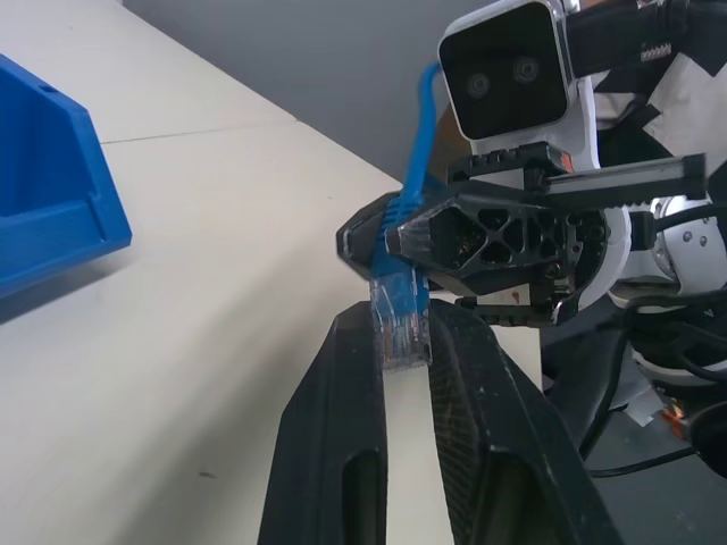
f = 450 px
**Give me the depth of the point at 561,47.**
141 millimetres

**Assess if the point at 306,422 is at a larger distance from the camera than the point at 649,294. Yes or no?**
no

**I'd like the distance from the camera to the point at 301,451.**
61 millimetres

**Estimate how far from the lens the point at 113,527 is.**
154 millimetres

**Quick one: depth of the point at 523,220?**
123 millimetres

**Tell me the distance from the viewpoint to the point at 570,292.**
157 millimetres

